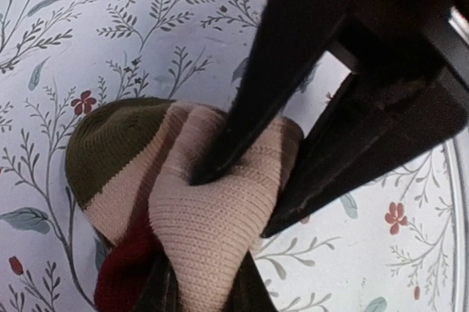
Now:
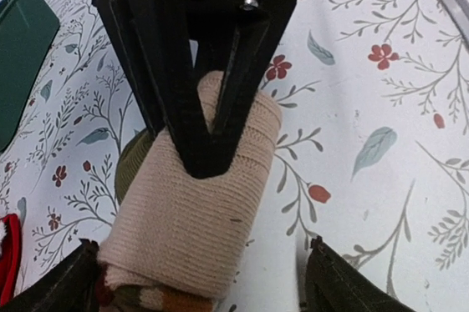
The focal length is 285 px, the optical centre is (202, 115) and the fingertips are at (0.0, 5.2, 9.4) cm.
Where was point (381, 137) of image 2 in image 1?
[375, 306]
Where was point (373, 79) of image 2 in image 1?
[383, 244]
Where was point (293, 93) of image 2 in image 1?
[313, 248]
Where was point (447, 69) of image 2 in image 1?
[435, 242]
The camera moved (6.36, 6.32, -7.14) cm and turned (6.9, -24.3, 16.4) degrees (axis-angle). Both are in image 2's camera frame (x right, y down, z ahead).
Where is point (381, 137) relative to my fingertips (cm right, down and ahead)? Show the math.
Same point in image 1: (375, 306)
Lens distortion: too large to triangulate
Depth by eye ~ 11.4 cm
Right of the camera ~ 8.3 cm
Down from the camera ~ 1.0 cm
Offset = (right, down, depth) - fingertips = (8.3, 1.0, 11.4) - (0.0, 5.2, 9.4) = (8.3, -4.2, 2.0) cm
Between the fingers? no
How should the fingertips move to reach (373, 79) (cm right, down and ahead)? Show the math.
Same point in image 1: (383, 244)
Lens distortion: too large to triangulate
Depth by eye ~ 13.1 cm
Right of the camera ~ 9.0 cm
Down from the camera ~ -1.9 cm
Offset = (right, down, depth) - fingertips = (9.0, -1.9, 13.1) - (0.0, 5.2, 9.4) = (9.0, -7.1, 3.7) cm
Between the fingers? no
